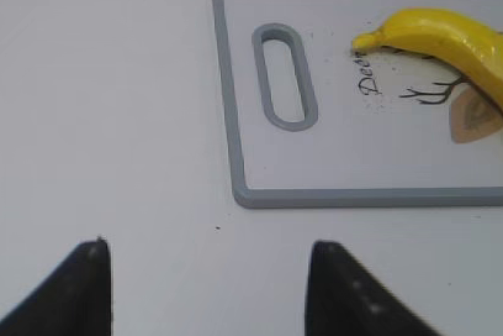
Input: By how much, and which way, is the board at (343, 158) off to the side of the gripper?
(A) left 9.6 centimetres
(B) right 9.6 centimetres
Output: B
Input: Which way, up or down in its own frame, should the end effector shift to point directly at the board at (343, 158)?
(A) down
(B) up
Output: A
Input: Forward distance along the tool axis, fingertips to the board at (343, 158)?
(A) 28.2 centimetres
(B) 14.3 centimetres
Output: A
